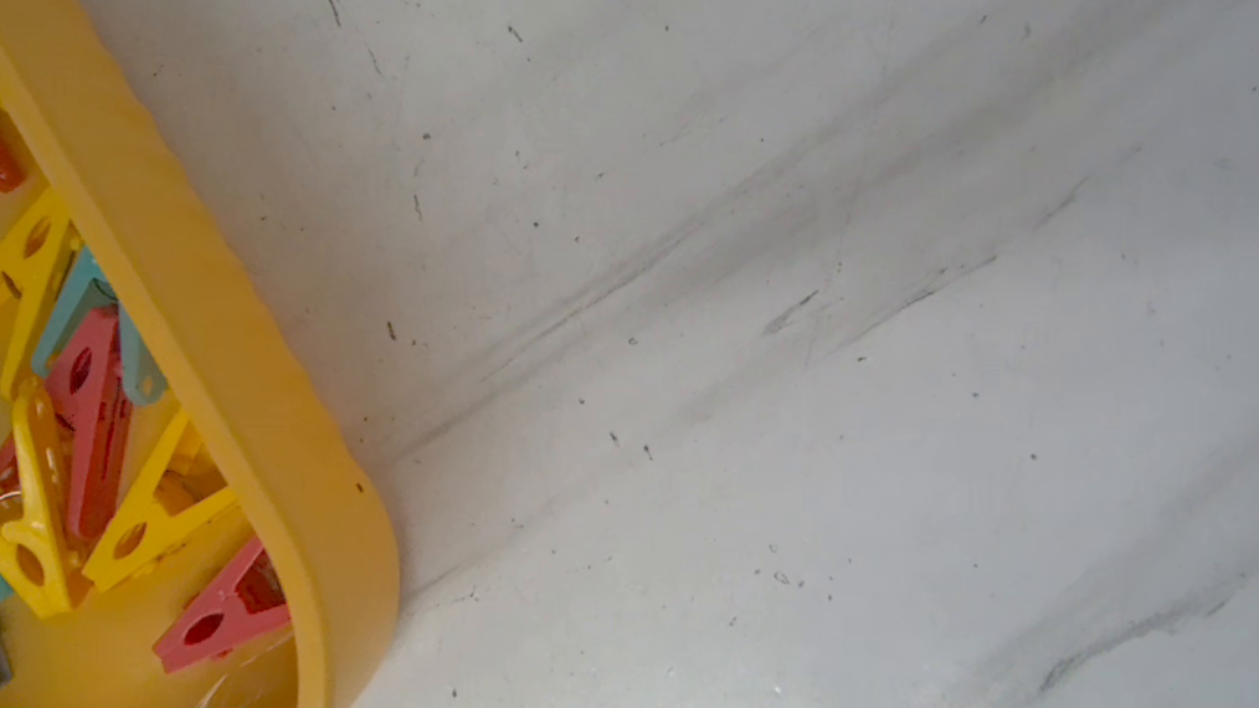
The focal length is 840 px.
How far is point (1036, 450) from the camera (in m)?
0.210
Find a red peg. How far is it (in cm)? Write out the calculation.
Position in the image: (90, 384)
Edges: (79, 325), (107, 525)
Apparent size = √((107 − 79)² + (525 − 325)²) = 202 px
Physical size ≈ 5.1 cm
Depth = focal length × physical size / apparent size = 840 × 5.1 / 202 = 21.2 cm
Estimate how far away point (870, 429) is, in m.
0.213
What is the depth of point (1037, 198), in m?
0.210
